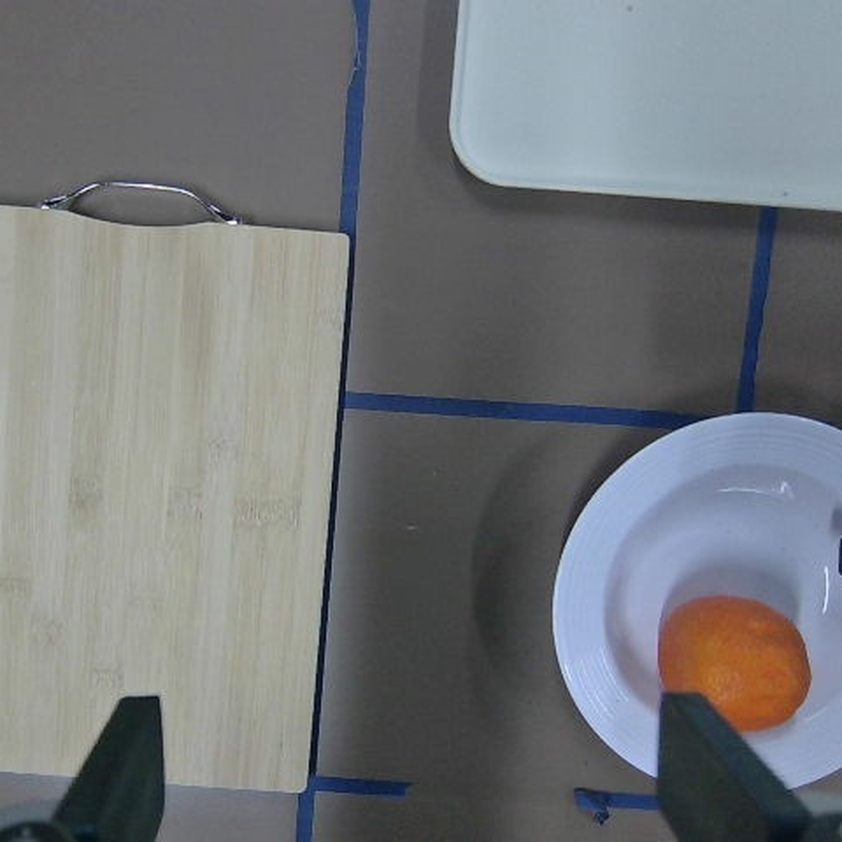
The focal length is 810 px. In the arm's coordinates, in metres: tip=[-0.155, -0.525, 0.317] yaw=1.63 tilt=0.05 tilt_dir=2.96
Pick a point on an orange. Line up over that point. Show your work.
Orange: at (730, 649)
Going straight down, the gripper lands at: (358, 487)
Error right in the image ≈ 0.193 m
Error up in the image ≈ -0.083 m
Image right, in the arm's axes = (cos(yaw), sin(yaw)) = (cos(1.63), sin(1.63)) = (-0.059, 0.998)
Image up, in the arm's axes = (-sin(yaw), cos(yaw)) = (-0.998, -0.059)
Move = error right × image right + error up × image up = 0.193 × (-0.059, 0.998) + (-0.083) × (-0.998, -0.059) = (0.071, 0.198) m
Target = tip + move = (-0.155, -0.525) + (0.071, 0.198) = (-0.084, -0.327) m
Length of the move = √(0.071² + 0.198²) = 0.210 m
Lined up before the move (within 0.02 m)? 0.210 ≥ 0.02, so no
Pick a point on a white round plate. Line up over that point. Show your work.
White round plate: at (739, 504)
Going straight down, the gripper lands at: (358, 487)
Error right in the image ≈ 0.225 m
Error up in the image ≈ -0.014 m
Image right, in the arm's axes = (cos(yaw), sin(yaw)) = (cos(1.63), sin(1.63)) = (-0.059, 0.998)
Image up, in the arm's axes = (-sin(yaw), cos(yaw)) = (-0.998, -0.059)
Move = error right × image right + error up × image up = 0.225 × (-0.059, 0.998) + (-0.014) × (-0.998, -0.059) = (0.001, 0.225) m
Target = tip + move = (-0.155, -0.525) + (0.001, 0.225) = (-0.154, -0.300) m
Length of the move = √(0.001² + 0.225²) = 0.225 m
Lined up before the move (within 0.02 m)? 0.225 ≥ 0.02, so no
